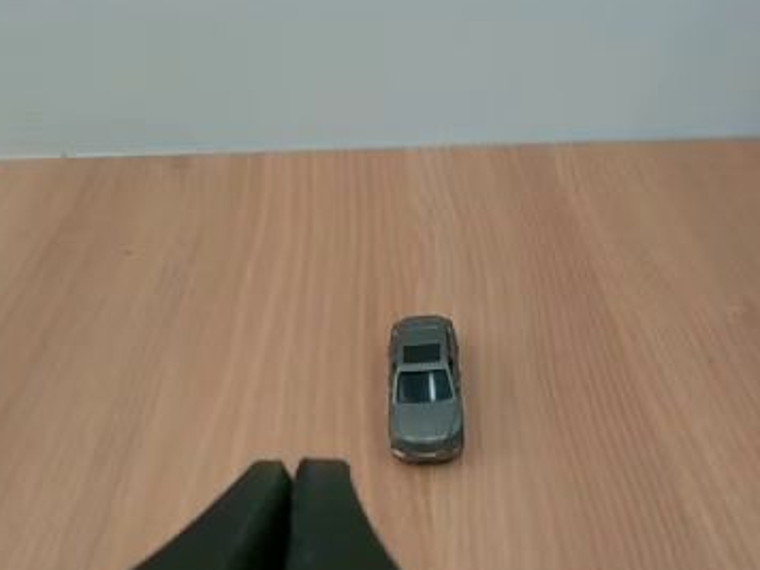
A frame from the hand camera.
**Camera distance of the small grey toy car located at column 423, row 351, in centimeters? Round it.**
Around 30 centimeters.

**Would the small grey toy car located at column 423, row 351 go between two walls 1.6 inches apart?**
Yes.

